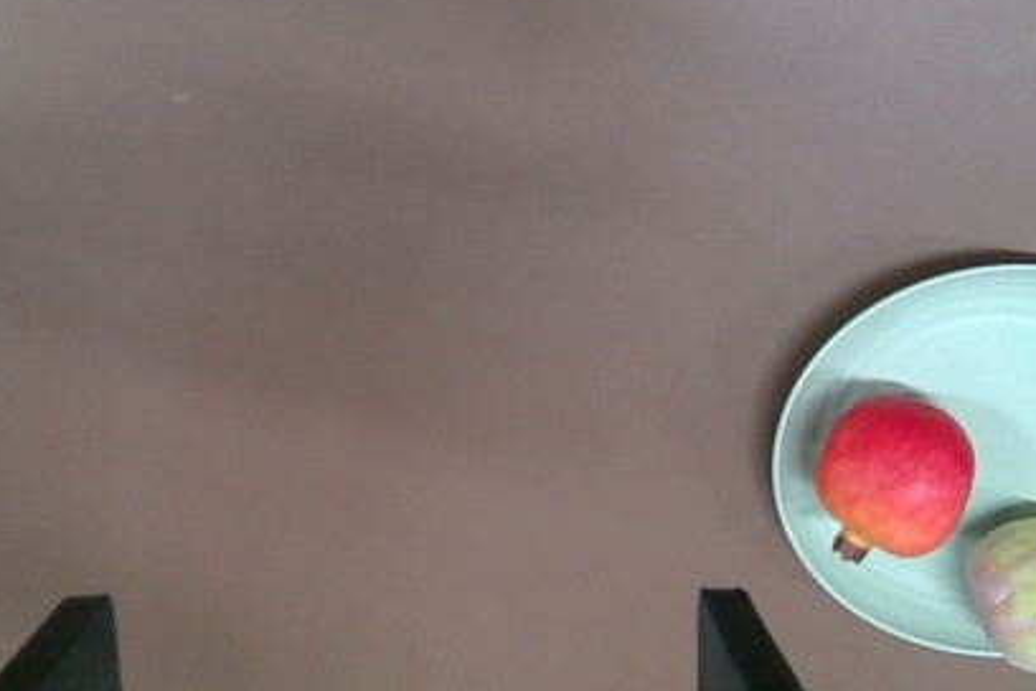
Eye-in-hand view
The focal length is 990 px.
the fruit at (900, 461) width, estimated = 72 millimeters.
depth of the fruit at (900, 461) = 463 millimeters.
